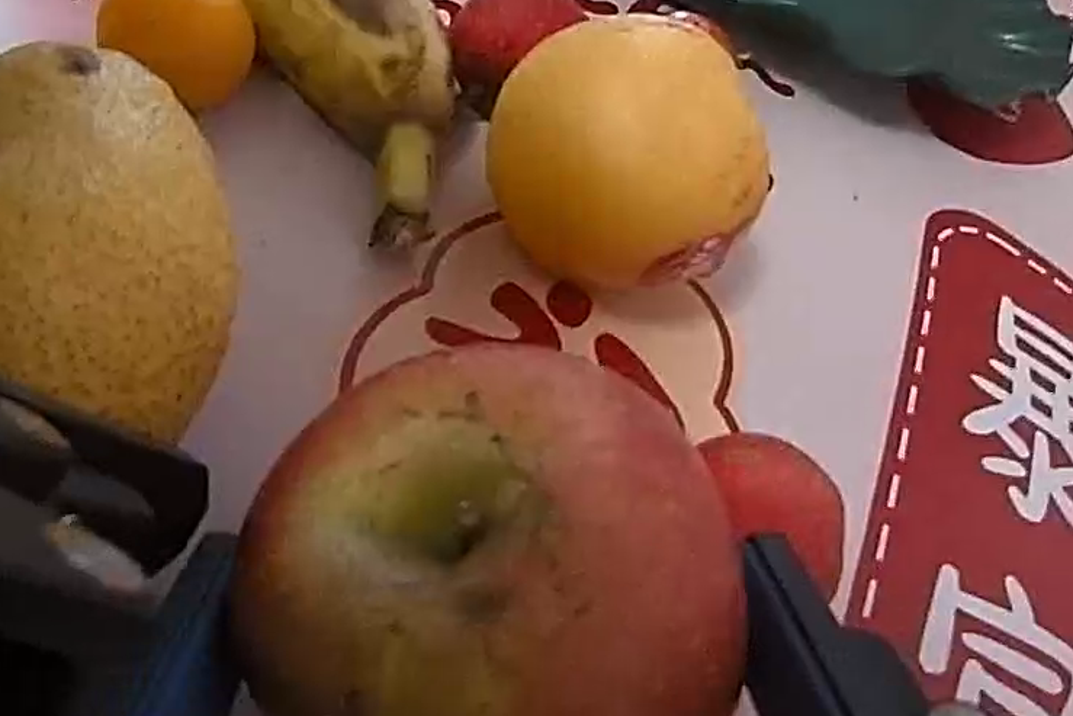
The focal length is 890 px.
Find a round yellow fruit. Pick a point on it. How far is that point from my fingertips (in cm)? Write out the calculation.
Where the fingertips would meet: pixel (500, 558), depth: about 12.9 cm
Round yellow fruit: pixel (630, 163), depth: about 14.8 cm
Ahead = object depth - fingertip depth = 14.8 - 12.9 = 1.9 cm
Right of the fingertips: about 2.2 cm
Down from the fingertips: about -6.2 cm
Straight-line distance = sqrt(ahead^2 + right^2 + down^2) = sqrt(1.9^2 + 2.2^2 + (-6.2)^2) = 6.8 cm
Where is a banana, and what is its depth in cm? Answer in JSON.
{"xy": [356, 38], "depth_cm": 17.2}
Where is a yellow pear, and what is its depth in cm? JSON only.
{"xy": [41, 222], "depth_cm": 9.2}
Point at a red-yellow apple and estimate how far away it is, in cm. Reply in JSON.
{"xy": [485, 601], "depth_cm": 8.3}
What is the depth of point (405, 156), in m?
0.17
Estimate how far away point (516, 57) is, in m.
0.18
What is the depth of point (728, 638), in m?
0.09
